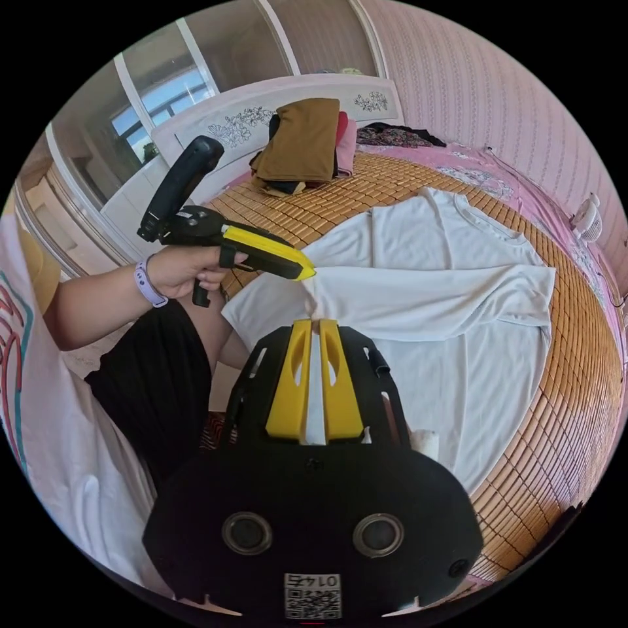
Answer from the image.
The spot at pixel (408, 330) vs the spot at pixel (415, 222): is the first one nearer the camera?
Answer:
Yes
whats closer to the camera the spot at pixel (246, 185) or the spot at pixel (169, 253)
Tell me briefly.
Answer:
The spot at pixel (169, 253) is nearer the lens.
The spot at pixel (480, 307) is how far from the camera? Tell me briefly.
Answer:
It's 8.8 inches away.
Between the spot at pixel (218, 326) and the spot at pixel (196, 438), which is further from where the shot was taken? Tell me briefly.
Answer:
The farther one is the spot at pixel (218, 326).
